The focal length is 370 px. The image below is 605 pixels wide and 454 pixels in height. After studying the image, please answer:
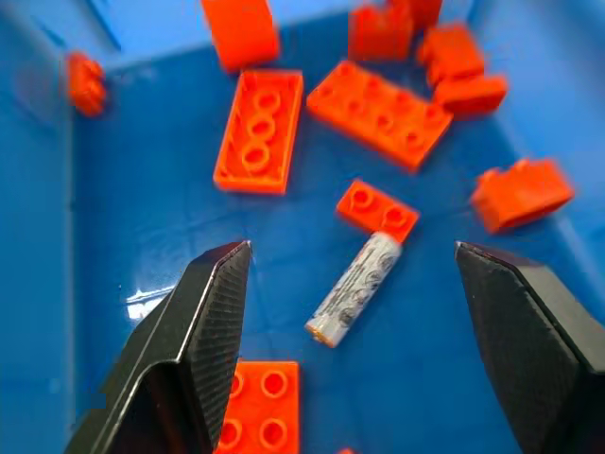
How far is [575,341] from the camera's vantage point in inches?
2.34

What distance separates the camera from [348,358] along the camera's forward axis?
0.149m

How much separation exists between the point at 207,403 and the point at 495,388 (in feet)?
0.200

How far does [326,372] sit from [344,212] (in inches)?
2.66

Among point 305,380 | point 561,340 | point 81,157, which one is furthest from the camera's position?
point 81,157

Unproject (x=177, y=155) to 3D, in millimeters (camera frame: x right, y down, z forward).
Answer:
(-62, -37, 192)

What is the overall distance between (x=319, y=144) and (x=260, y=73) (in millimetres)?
50

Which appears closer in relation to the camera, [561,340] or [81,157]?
[561,340]

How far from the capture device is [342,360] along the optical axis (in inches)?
5.88

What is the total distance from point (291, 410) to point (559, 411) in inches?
3.65

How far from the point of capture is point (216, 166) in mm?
188

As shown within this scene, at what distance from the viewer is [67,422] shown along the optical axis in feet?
0.488

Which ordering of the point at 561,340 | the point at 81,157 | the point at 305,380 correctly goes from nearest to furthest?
the point at 561,340
the point at 305,380
the point at 81,157

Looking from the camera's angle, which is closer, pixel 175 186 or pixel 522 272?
pixel 522 272

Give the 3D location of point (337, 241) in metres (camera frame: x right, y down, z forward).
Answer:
(0.018, 0.007, 0.168)

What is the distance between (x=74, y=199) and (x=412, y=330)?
0.173 metres

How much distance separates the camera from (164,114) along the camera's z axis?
202mm

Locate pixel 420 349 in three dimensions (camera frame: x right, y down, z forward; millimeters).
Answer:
(49, 49, 149)

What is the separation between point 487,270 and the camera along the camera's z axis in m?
0.084

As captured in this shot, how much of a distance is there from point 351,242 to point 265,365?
64mm

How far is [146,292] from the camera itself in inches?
6.61

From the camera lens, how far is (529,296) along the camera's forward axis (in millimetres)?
68

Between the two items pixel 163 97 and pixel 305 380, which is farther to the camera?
pixel 163 97
